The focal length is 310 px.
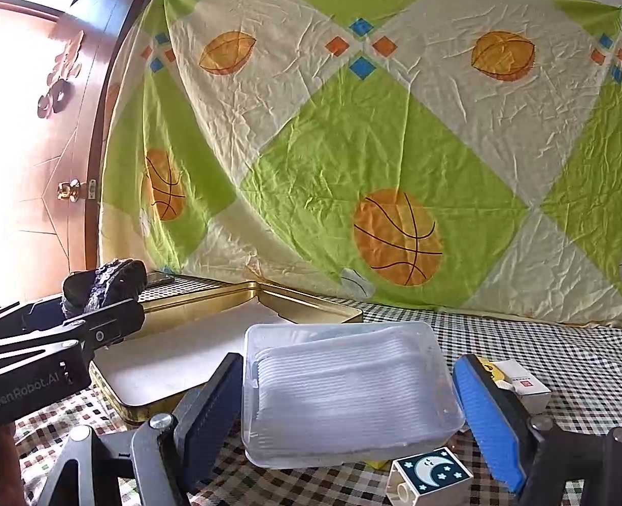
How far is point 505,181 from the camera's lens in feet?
1.456

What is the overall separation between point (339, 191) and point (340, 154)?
0.067 metres

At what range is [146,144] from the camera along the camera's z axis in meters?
0.640

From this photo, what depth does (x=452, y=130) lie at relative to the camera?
46.4 cm

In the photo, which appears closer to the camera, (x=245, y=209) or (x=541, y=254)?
(x=541, y=254)

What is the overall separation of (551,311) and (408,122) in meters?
0.428

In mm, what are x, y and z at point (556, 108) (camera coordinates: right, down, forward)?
(437, -281, 395)

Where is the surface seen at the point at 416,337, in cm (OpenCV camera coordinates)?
(4.3, 3.4, 12.0)

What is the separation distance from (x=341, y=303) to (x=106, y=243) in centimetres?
62.3

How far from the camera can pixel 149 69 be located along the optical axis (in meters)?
0.632

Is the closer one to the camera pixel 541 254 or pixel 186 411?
pixel 186 411

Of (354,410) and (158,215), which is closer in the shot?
(354,410)

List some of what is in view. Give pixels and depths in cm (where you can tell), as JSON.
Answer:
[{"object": "tin", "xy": [296, 305], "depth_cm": 42.9}, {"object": "white moon block", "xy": [430, 482], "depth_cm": 12.2}, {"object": "clear plastic box", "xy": [346, 396]}]

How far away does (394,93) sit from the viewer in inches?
19.12

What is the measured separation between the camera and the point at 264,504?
0.137 metres

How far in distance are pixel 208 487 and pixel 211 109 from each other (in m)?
0.644

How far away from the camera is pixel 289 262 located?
0.604 meters

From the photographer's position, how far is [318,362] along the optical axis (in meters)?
0.114
